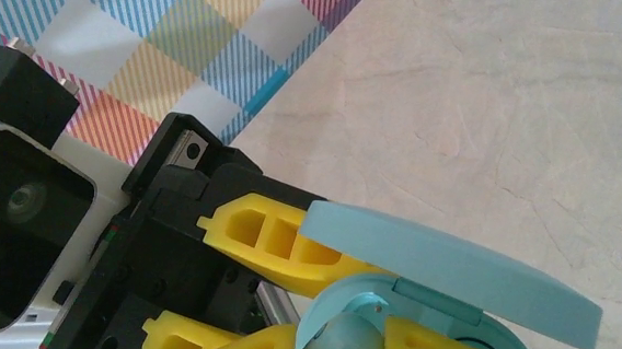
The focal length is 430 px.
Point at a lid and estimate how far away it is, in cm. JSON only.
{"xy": [444, 263], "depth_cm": 7.0}
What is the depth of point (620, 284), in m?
0.29
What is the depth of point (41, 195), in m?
0.10
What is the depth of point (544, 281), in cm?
6.7
